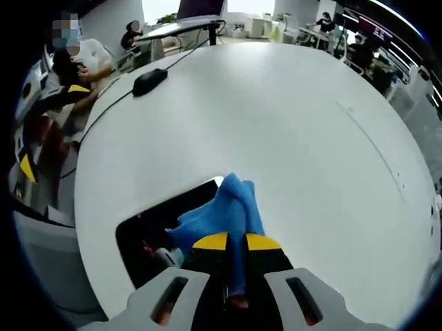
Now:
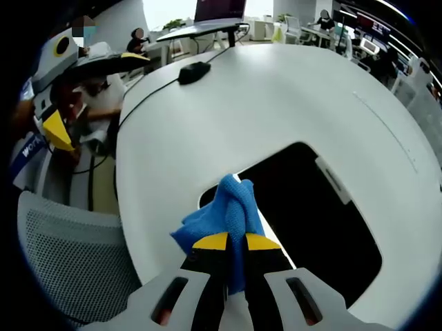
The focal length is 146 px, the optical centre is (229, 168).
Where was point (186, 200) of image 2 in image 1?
[112, 224]
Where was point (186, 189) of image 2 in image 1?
[112, 215]
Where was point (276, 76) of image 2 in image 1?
[235, 81]
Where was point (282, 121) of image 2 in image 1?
[213, 143]
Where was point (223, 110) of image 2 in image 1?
[157, 130]
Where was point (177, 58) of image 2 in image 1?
[169, 53]
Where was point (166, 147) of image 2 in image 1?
[105, 170]
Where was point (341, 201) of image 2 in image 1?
hidden
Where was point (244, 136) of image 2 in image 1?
[164, 164]
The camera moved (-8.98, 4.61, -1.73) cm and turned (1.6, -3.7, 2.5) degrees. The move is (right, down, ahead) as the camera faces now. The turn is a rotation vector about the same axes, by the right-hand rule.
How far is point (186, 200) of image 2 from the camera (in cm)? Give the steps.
In image 1: (112, 224)
Lens distortion: too large to triangulate
Estimated depth ≈ 15.5 cm
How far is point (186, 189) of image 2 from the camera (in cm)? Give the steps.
In image 1: (112, 215)
Lens distortion: too large to triangulate
Estimated depth ≈ 16.1 cm
